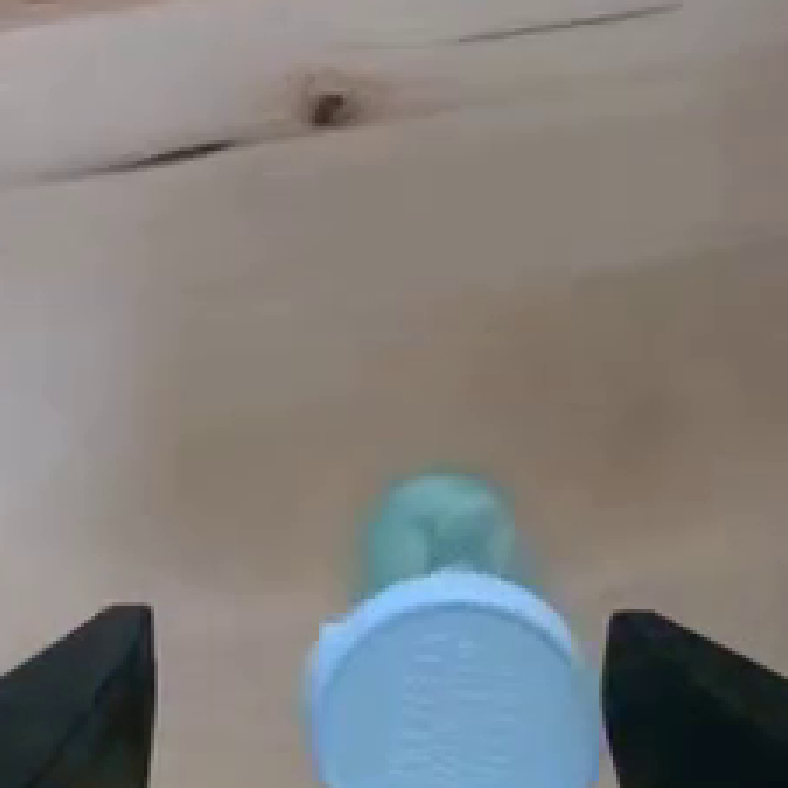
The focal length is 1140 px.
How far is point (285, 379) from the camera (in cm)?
15.9
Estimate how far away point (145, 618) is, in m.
0.104
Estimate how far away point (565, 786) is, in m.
0.102
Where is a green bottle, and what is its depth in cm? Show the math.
Pixel: (443, 674)
Endpoints: (313, 741), (560, 617)
Span in the image = √((560 − 313)² + (741 − 617)²) = 276 px
Actual span ≈ 2.5 cm
Depth = focal length × actual span / span in the image = 1140 × 2.5 / 276 = 10.3 cm
